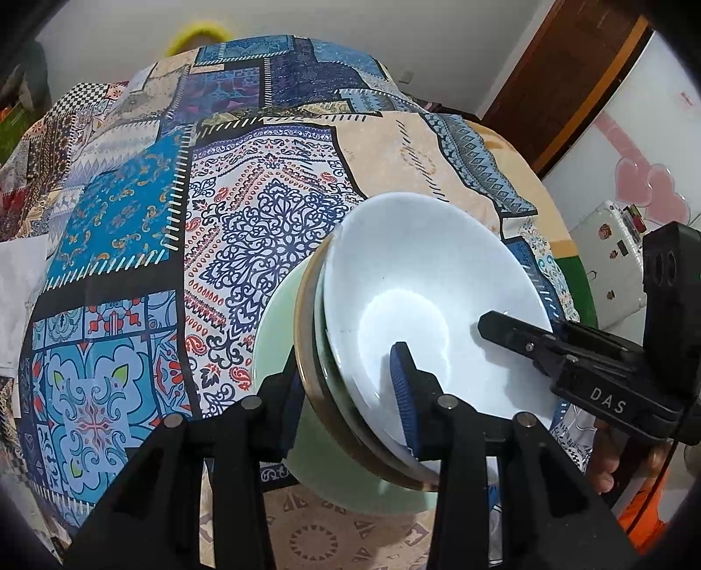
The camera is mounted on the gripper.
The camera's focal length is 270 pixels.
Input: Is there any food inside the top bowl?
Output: No, the top bowl is empty.
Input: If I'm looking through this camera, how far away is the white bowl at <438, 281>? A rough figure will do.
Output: 16 centimeters.
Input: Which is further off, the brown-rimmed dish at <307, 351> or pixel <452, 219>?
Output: Pixel <452, 219>.
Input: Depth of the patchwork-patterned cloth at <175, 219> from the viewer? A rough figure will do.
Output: 20 centimeters.
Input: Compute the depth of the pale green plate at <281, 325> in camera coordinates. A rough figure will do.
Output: 15 centimeters.
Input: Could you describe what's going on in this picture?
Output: Several dishes are stacked at a tilt on a table covered with a colourful patchwork-patterned cloth, with a white bowl on top. Black gripper jaws reach in from the bottom, and another black gripper comes in from the right, near a person's hand. A wall and a brown door are in the background.
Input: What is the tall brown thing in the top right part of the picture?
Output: A wooden door
